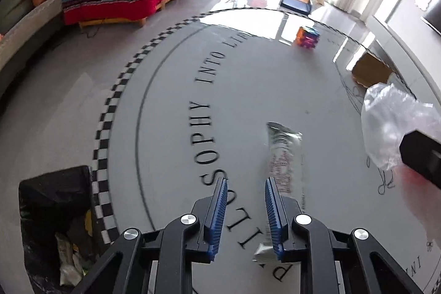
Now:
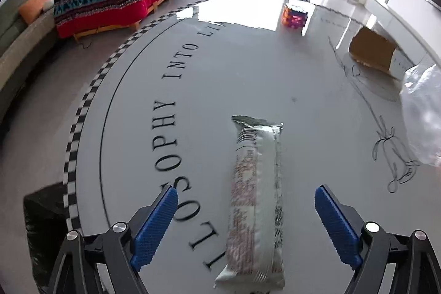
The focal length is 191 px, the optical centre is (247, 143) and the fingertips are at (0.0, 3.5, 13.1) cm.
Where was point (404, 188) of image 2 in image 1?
[391, 191]
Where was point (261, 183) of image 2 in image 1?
[293, 176]
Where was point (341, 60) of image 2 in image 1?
[344, 81]
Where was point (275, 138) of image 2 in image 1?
[300, 144]
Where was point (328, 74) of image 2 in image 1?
[333, 92]
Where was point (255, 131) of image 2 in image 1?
[287, 136]
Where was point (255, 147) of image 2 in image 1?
[287, 149]
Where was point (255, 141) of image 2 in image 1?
[288, 145]
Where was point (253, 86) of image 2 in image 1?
[276, 98]
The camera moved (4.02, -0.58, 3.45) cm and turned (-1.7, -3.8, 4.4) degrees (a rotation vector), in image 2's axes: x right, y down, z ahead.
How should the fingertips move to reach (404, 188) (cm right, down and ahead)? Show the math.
Same point in image 1: (391, 191)
Lens distortion: too large to triangulate
Estimated depth: about 16.7 cm
Right of the camera: about 19.0 cm
Down from the camera: about 5.5 cm
From the fingertips = (right, down, depth) - fingertips = (19.0, 5.5, 16.7) - (0.0, 3.5, 13.1) = (19.0, 2.0, 3.6) cm
Would closing now pinch that exact spot? no
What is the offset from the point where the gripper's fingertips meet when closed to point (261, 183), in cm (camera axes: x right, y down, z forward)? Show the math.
Same point in image 1: (293, 176)
Lens distortion: small
Corrected for the turn = (293, 176) rotated by (1.7, 3.8, -4.4) degrees = (309, 167)
Parallax in x = 309 - 261 = 48 px
Pixels from centre = 309 - 247 = 62 px
Depth = (focal length * move right - pixels from centre * move ahead) / parallax = (191 * 4.02 - 62 * 3.45) / 48 = (767.82 - 213.9) / 48 = 553.92 / 48 = 11.5 cm
Right of the camera = (x - centre x) * depth / focal length = (261 - 247) * 11.5 / 191 = 0.8 cm
Down from the camera = (y - centre y) * depth / focal length = (183 - 143) * 11.5 / 191 = 2.4 cm
From the fingertips = (right, down, depth) - fingertips = (0.8, 2.4, 11.5) - (0.0, 3.5, 13.1) = (0.8, -1.1, -1.6) cm
Would closing now pinch that exact spot? maybe
